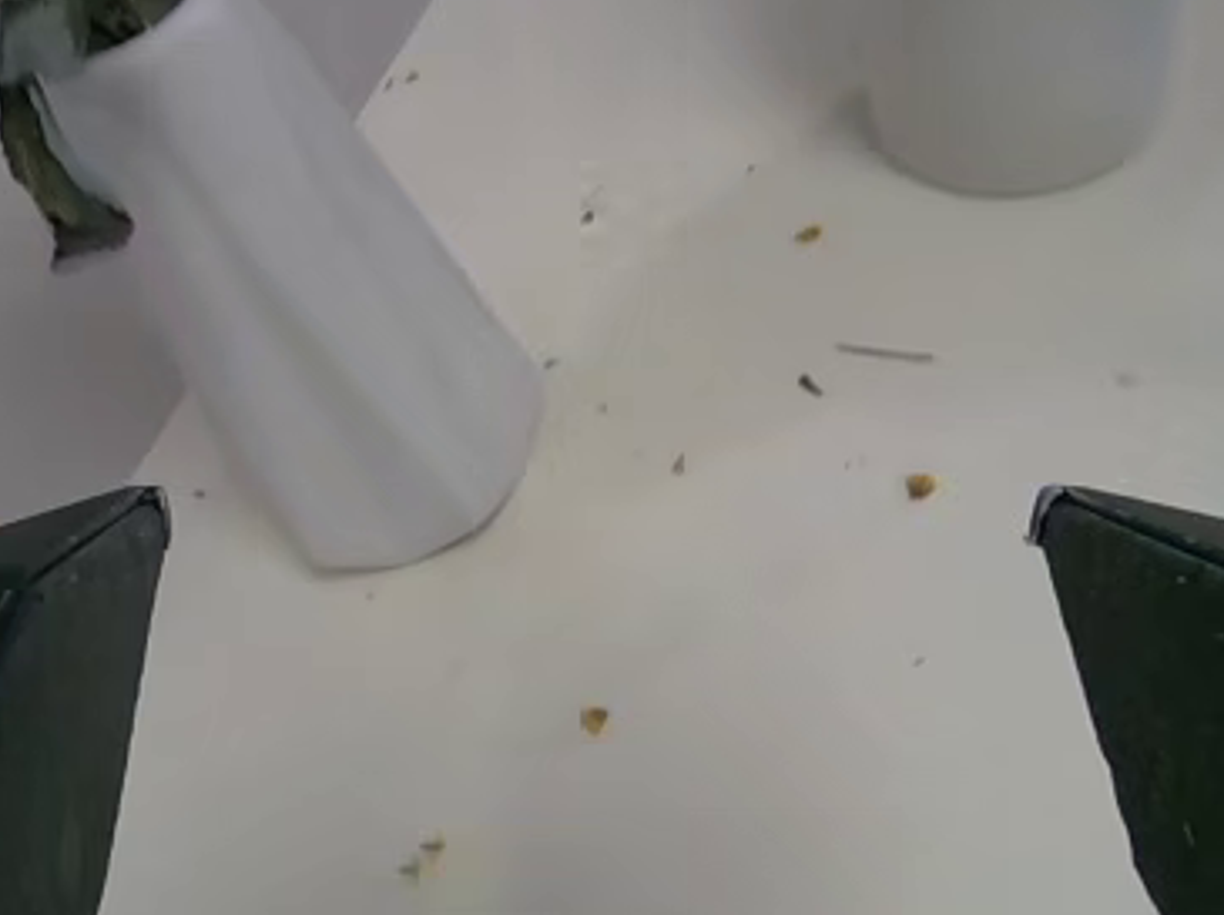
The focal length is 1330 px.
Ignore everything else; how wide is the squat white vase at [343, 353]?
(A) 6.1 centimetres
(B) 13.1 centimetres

A

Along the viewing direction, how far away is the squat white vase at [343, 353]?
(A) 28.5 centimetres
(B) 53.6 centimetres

A

